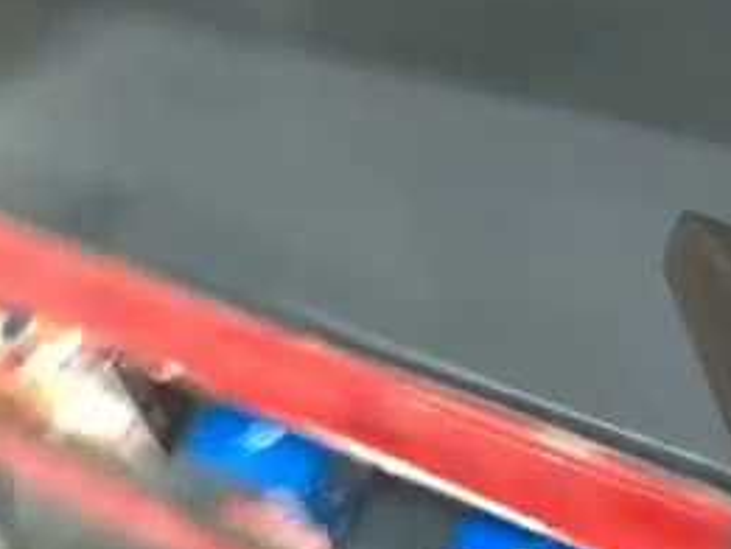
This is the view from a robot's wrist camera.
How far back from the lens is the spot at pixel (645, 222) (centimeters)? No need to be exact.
36 cm.
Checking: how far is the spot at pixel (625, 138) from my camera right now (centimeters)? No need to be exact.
38 cm.
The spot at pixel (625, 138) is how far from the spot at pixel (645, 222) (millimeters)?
43 mm.
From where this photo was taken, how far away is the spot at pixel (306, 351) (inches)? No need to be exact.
14 in.
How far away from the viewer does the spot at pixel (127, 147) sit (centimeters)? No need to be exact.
42 cm.
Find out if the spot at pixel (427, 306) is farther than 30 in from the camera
No.
